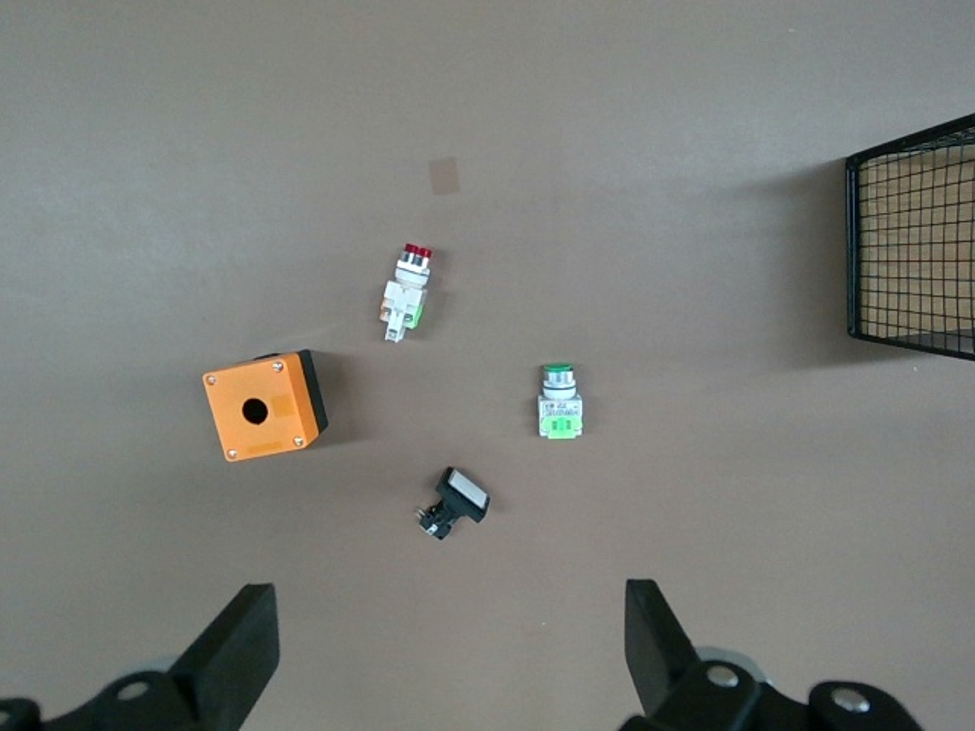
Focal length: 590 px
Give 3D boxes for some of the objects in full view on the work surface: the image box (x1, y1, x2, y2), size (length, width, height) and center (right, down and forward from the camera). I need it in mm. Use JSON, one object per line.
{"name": "orange box", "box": [203, 350, 328, 461], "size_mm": [79, 78, 65], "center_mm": [-186, 30, 514]}

